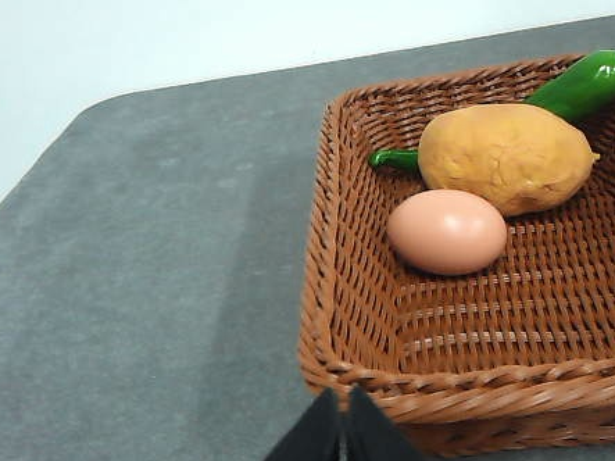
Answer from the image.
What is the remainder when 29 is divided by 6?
The remainder is 5.
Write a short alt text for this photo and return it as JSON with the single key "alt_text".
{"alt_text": "A brown woven basket on a grey surface, holding an egg, a yellowish potato and a green pepper"}
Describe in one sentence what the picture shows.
A brown woven basket sits on a grey surface with a pinkish-brown egg, a yellowish potato-like item and a shiny green pepper inside, while the dark tip of a gripper shows at the bottom edge.
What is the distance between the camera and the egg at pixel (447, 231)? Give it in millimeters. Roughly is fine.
301 millimetres.
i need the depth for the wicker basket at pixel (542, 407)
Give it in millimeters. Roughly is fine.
186 millimetres.
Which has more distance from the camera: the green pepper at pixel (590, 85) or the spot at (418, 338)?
The green pepper at pixel (590, 85).
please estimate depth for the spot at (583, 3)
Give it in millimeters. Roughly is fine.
683 millimetres.
